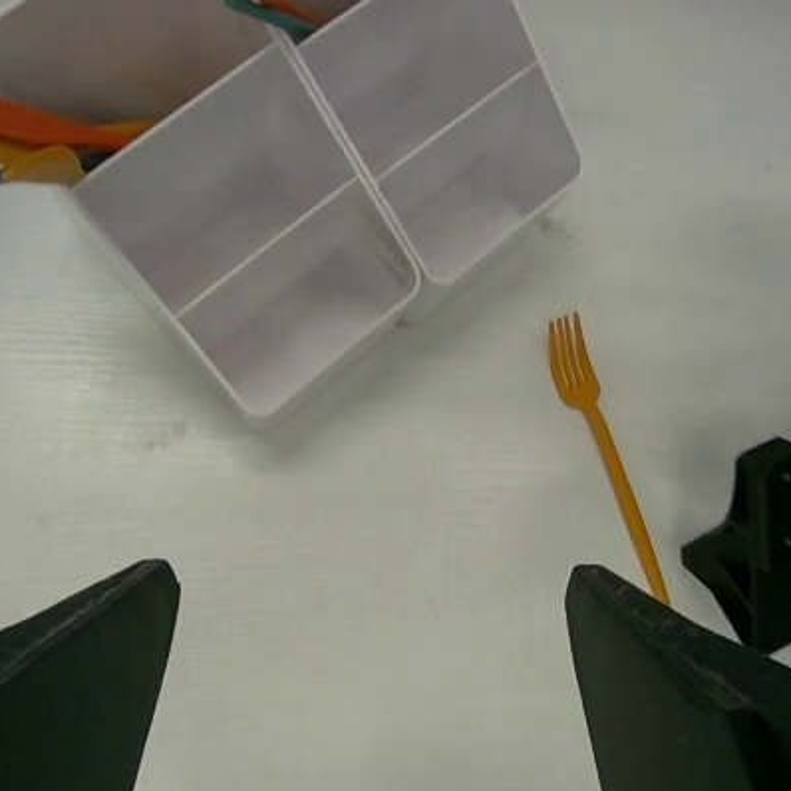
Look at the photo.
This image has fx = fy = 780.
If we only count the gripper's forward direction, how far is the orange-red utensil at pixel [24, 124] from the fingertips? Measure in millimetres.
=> approx. 163 mm
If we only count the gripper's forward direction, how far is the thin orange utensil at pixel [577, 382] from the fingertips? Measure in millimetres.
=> approx. 222 mm
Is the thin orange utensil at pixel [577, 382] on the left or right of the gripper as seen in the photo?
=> right
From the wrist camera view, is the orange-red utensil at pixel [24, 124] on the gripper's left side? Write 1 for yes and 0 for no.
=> 1
